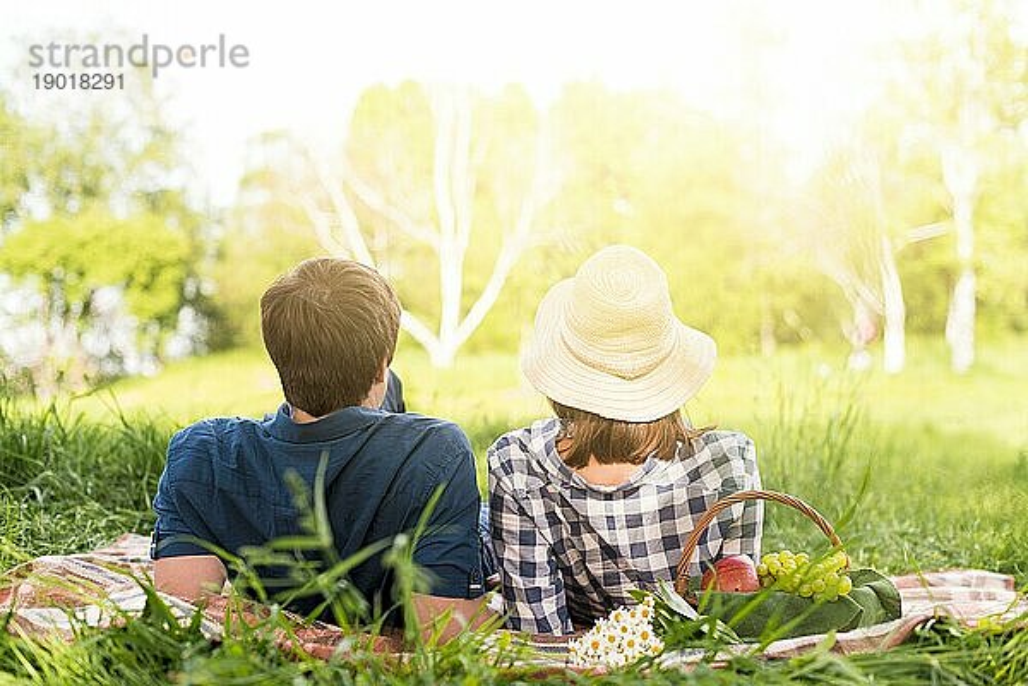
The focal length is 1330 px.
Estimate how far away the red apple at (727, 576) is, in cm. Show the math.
Opposite edges: (701, 580), (759, 580)
Physical size: about 9.7 cm
Apparent size = 759 - 701 = 58 px
Distance = focal length * physical size / apparent size = 1330 * 9.7 / 58 = 222.4 cm
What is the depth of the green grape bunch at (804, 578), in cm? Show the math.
Opposite edges: (757, 573), (850, 575)
Physical size: about 15.0 cm
Apparent size = sqrt((850 - 757)^2 + (575 - 573)^2) = 93 px
Distance = focal length * physical size / apparent size = 1330 * 15.0 / 93 = 214.5 cm
